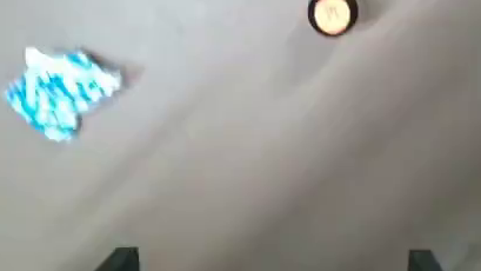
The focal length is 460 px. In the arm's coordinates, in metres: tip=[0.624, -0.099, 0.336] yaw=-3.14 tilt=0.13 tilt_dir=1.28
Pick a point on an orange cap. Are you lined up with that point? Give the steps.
Orange cap: pixel (333, 13)
Spot straight below the gripper: (310, 75)
Gap right in the image ≈ 0.022 m
Gap up in the image ≈ 0.069 m
Image right, in the arm's axes = (cos(yaw), sin(yaw)) = (cos(-3.14), sin(-3.14)) = (-1.000, -0.002)
Image up, in the arm's axes = (-sin(yaw), cos(yaw)) = (0.002, -1.000)
Move = gap right × image right + gap up × image up = 0.022 × (-1.000, -0.002) + 0.069 × (0.002, -1.000) = (-0.022, -0.069) m
Target = tip + move = (0.624, -0.099) + (-0.022, -0.069) = (0.602, -0.168) m
Distance to move = √((-0.022)² + (-0.069)²) = 0.072 m
Lined up (within 0.02 m)? 0.072 ≥ 0.02, so no
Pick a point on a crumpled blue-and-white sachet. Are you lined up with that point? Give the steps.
Crumpled blue-and-white sachet: pixel (58, 90)
Spot straight below the gripper: (310, 75)
Gap right in the image ≈ -0.275 m
Gap up in the image ≈ -0.016 m
Image right, in the arm's axes = (cos(yaw), sin(yaw)) = (cos(-3.14), sin(-3.14)) = (-1.000, -0.002)
Image up, in the arm's axes = (-sin(yaw), cos(yaw)) = (0.002, -1.000)
Move = gap right × image right + gap up × image up = -0.275 × (-1.000, -0.002) + (-0.016) × (0.002, -1.000) = (0.275, 0.017) m
Target = tip + move = (0.624, -0.099) + (0.275, 0.017) = (0.899, -0.082) m
Distance to move = √(0.275² + 0.017²) = 0.276 m
Lined up (within 0.02 m)? 0.276 ≥ 0.02, so no
